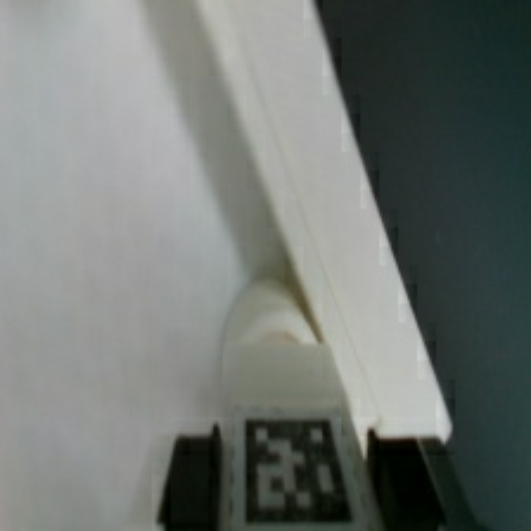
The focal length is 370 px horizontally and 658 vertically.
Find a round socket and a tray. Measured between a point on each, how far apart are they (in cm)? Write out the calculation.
Round socket: pixel (276, 321), depth ≈ 12.9 cm
Tray: pixel (96, 261), depth ≈ 13.0 cm
Difference across the image ≈ 6.4 cm
Depth difference = 13.0 - 12.9 = 0.1 cm
Total distance = sqrt(difference across the image^2 + depth difference^2) = sqrt(6.4^2 + 0.1^2) = 6.4 cm
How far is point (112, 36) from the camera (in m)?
0.124
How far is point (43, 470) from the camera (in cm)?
13.4
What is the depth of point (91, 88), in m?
0.125
